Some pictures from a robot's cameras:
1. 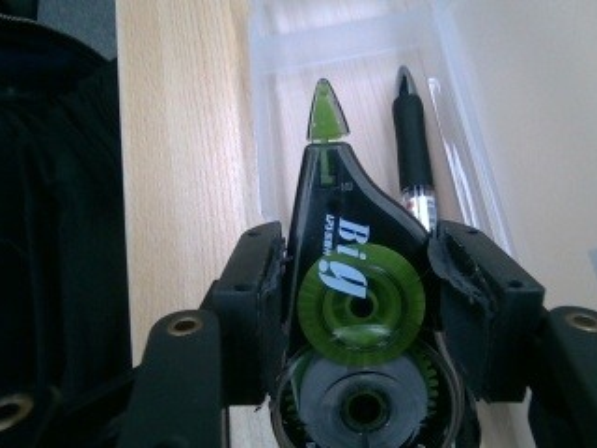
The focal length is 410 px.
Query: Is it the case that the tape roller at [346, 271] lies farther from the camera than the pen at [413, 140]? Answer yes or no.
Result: No.
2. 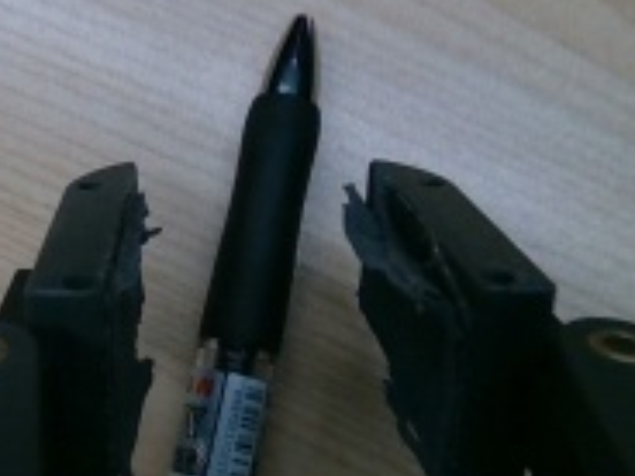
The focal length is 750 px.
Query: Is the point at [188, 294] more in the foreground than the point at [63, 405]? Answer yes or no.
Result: No.
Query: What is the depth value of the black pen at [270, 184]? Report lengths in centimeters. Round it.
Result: About 11 centimeters.
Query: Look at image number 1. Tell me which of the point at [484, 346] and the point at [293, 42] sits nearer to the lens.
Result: The point at [484, 346].
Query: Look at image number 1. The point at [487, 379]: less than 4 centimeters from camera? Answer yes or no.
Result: No.
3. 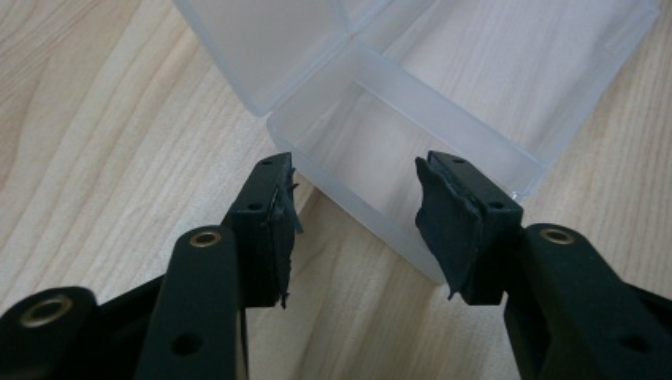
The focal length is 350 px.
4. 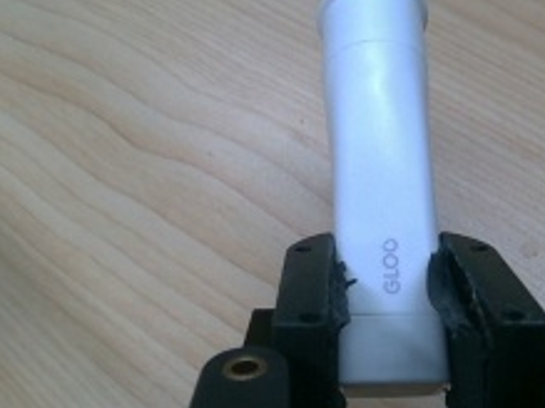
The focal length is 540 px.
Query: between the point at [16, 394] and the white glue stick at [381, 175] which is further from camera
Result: The point at [16, 394].
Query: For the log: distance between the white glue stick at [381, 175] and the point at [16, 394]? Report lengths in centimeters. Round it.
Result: About 11 centimeters.
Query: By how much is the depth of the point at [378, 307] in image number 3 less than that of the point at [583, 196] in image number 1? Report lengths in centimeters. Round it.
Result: 3 centimeters.
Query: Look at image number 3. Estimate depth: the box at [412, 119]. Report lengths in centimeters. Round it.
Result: About 11 centimeters.
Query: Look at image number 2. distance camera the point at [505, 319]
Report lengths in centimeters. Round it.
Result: About 7 centimeters.
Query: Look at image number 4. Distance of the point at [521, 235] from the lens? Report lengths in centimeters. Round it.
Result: About 15 centimeters.
